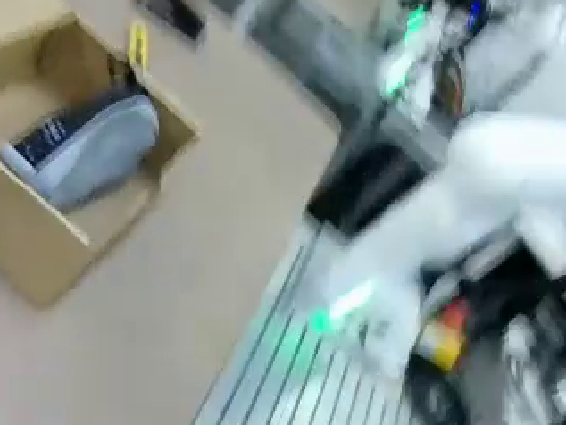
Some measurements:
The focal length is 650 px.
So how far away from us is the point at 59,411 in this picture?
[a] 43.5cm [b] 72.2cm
a
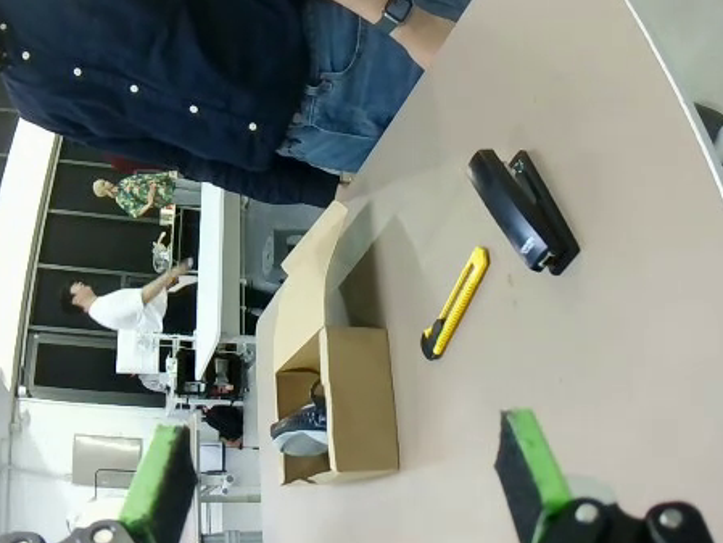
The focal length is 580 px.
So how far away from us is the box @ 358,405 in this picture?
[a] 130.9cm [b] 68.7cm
b
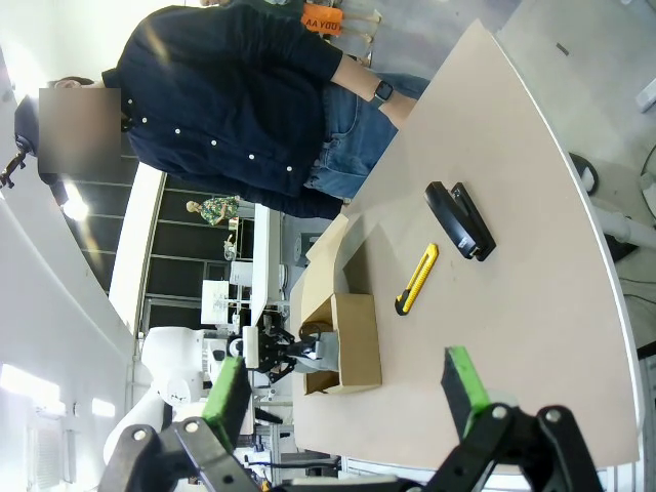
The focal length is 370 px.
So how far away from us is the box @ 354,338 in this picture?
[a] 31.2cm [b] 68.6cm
b
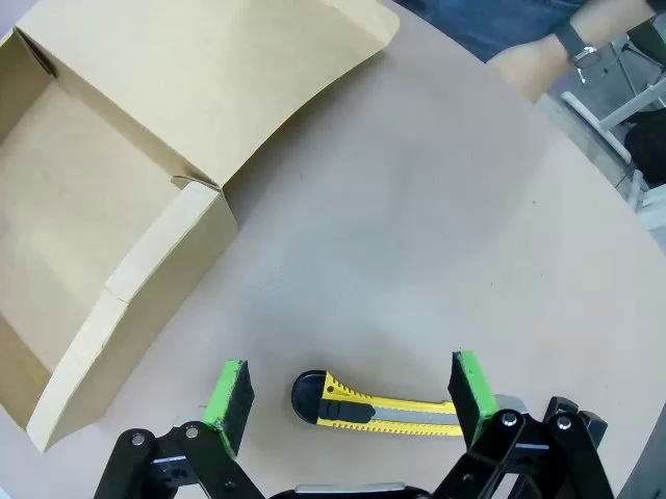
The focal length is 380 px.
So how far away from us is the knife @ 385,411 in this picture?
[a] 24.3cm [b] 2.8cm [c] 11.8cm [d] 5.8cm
a
